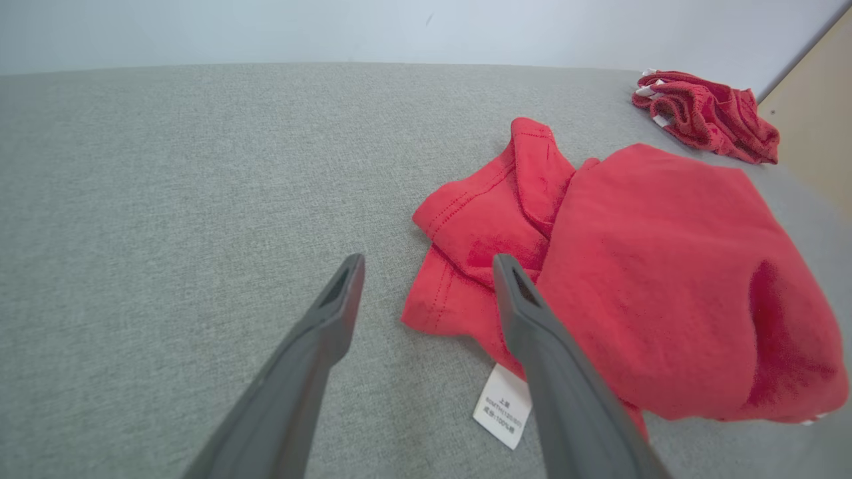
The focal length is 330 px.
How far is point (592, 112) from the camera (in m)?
0.352
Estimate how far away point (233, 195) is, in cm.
18.1
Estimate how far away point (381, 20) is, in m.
0.459
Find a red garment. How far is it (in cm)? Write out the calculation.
Pixel: (708, 110)
Opposite edges: (633, 94), (779, 134)
Apparent span = √((779 − 633)² + (134 − 94)²) = 151 px
Actual span ≈ 16.6 cm
Depth = focal length × actual span / apparent span = 330 × 16.6 / 151 = 36.3 cm
